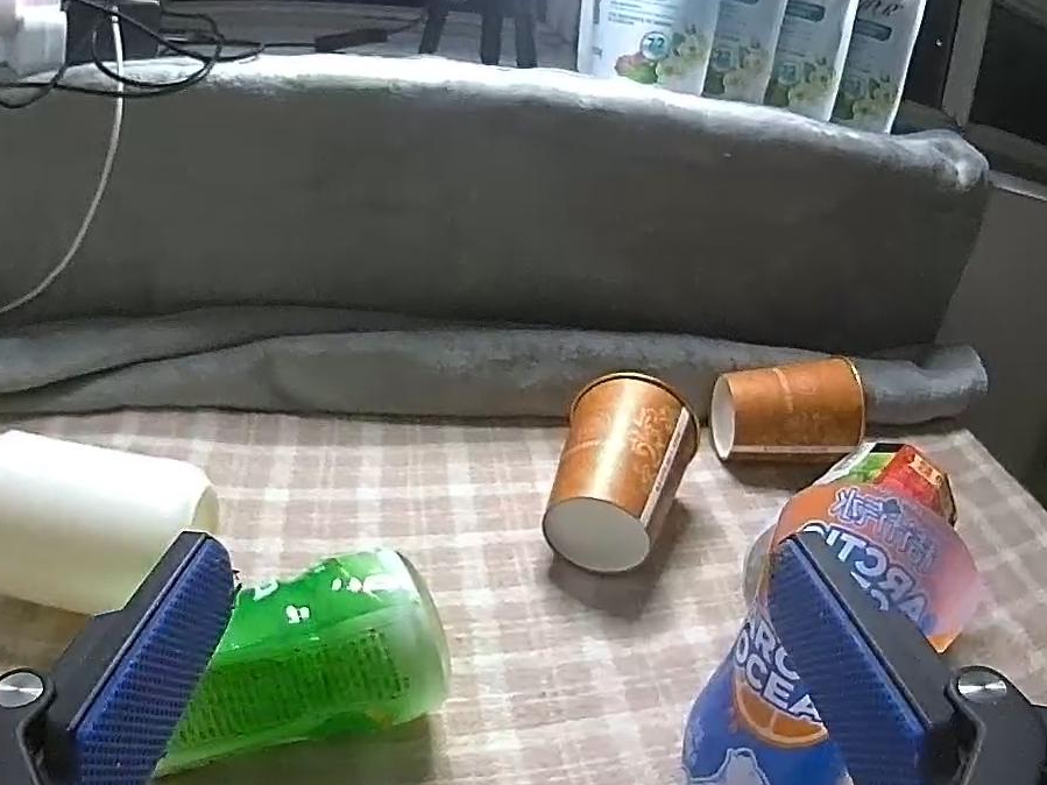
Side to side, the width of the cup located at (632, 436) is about 2.3 inches.
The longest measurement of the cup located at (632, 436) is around 4.0 inches.
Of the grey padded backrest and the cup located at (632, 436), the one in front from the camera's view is the cup.
